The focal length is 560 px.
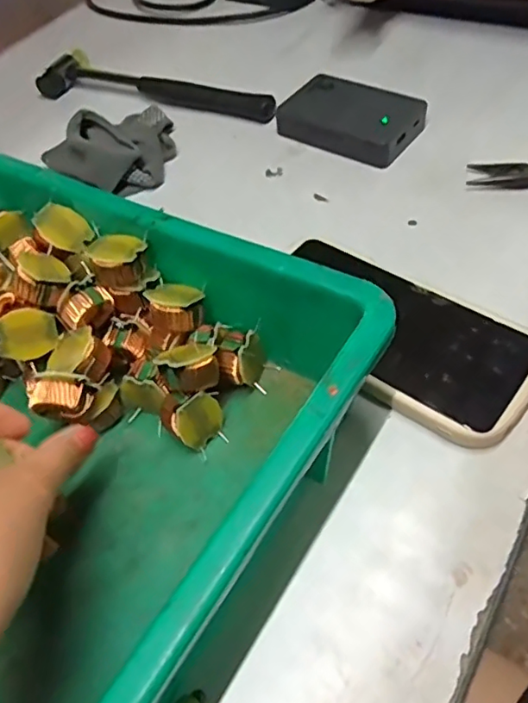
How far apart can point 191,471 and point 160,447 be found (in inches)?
0.98

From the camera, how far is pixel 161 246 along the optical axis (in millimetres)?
302

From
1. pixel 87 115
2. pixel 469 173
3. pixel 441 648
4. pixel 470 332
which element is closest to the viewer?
pixel 441 648

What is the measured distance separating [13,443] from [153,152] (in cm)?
28.8

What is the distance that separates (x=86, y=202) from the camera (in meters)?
0.321

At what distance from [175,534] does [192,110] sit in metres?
0.384

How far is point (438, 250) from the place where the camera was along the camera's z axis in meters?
0.371

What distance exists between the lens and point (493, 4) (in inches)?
20.32

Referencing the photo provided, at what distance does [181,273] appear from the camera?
1.018ft

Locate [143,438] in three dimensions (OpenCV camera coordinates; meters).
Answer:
(-0.066, 0.047, 0.305)

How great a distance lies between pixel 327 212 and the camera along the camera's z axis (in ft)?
1.334

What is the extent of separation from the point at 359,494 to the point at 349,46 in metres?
0.480

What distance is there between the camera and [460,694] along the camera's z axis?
0.220 meters

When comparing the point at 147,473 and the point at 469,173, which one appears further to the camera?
the point at 469,173

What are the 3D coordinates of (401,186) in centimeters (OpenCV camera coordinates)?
(10.1, -12.1, 40.9)

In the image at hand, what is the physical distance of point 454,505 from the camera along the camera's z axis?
0.872 feet

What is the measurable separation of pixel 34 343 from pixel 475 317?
0.791ft

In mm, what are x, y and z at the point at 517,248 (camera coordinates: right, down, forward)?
(167, -68, 369)

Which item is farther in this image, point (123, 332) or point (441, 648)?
point (123, 332)

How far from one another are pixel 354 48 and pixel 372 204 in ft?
0.834

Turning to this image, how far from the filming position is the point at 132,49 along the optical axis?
615 mm

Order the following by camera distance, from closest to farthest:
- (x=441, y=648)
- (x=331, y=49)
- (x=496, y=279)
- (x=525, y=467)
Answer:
(x=441, y=648) < (x=525, y=467) < (x=496, y=279) < (x=331, y=49)

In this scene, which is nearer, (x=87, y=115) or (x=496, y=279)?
(x=496, y=279)
